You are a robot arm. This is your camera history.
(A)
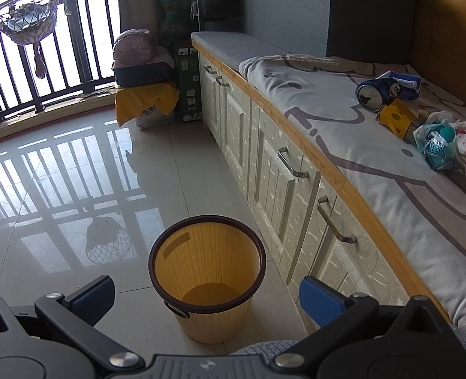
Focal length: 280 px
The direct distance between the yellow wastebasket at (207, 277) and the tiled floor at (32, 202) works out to 0.957 m.
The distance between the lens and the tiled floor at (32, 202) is 1.082 m.
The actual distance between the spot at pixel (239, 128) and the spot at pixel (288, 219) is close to 0.390 m.
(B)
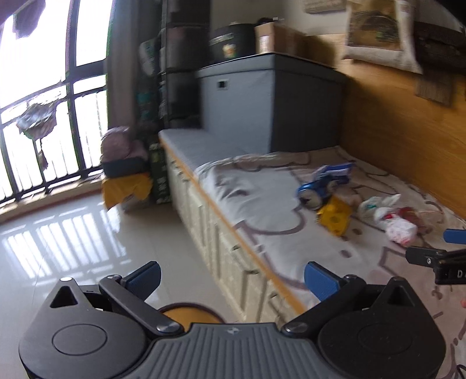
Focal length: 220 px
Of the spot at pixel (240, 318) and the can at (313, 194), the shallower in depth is the can at (313, 194).
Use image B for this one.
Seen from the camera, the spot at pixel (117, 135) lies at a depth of 1.180 m.
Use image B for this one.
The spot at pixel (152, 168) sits 1.361 m from the camera.
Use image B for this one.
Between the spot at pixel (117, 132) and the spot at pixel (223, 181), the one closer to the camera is the spot at pixel (223, 181).
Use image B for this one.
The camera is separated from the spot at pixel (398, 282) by 0.076 m.
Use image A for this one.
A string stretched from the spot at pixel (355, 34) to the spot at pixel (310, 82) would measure 0.286 m.
